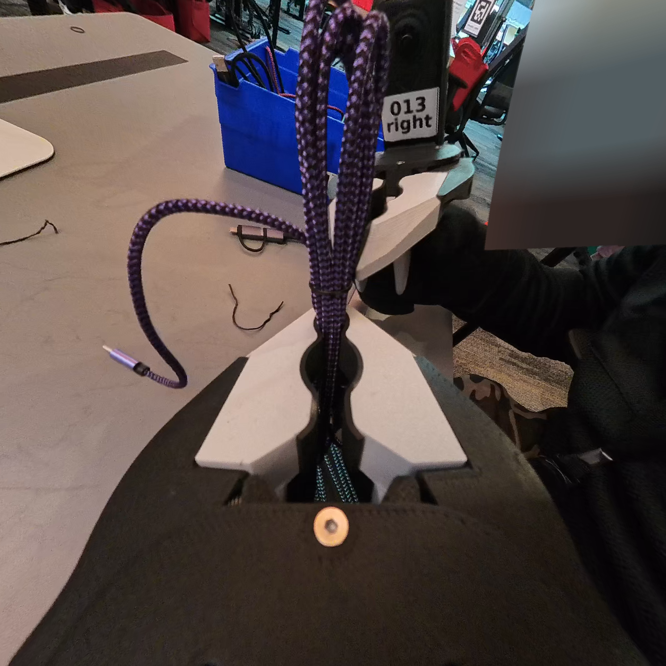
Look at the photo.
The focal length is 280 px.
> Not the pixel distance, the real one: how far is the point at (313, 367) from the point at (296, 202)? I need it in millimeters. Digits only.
340
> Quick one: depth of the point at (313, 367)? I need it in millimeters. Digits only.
103
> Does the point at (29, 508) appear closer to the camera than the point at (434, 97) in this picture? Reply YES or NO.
YES
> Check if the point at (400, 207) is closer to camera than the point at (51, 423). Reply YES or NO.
YES
